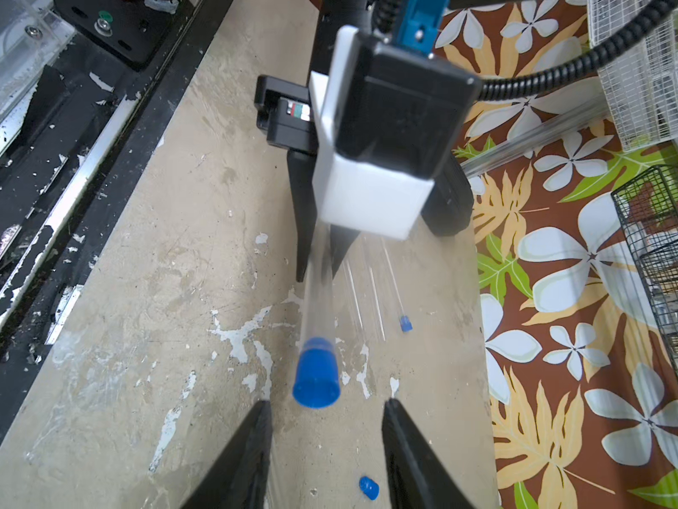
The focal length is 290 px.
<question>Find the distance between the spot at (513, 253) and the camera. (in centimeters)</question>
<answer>It's roughly 70.6 centimeters from the lens.</answer>
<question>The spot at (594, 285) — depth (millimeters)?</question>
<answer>The spot at (594, 285) sits about 575 millimeters away.</answer>
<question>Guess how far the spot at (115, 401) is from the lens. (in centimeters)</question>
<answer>20.4 centimeters.</answer>
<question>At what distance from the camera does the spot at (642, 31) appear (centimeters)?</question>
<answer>Maybe 9.9 centimeters.</answer>
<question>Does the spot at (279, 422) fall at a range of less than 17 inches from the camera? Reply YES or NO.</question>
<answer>YES</answer>
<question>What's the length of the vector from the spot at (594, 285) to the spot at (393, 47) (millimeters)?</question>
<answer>Around 710 millimeters, point to point.</answer>
